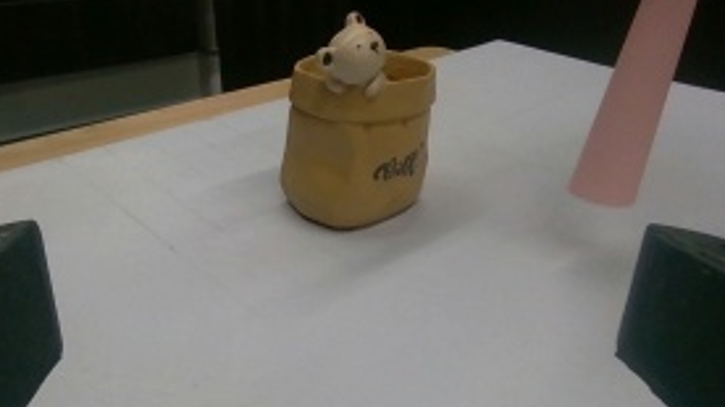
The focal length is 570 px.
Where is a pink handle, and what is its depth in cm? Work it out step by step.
Pixel: (629, 103)
Endpoints: (614, 69), (669, 88)
Span in the image = √((669 − 614)² + (88 − 69)²) = 58 px
Physical span ≈ 2.5 cm
Distance from the camera = focal length × physical span / span in the image = 570 × 2.5 / 58 = 24.6 cm
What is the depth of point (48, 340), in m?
0.09
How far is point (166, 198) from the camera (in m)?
0.34
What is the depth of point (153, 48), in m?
1.67
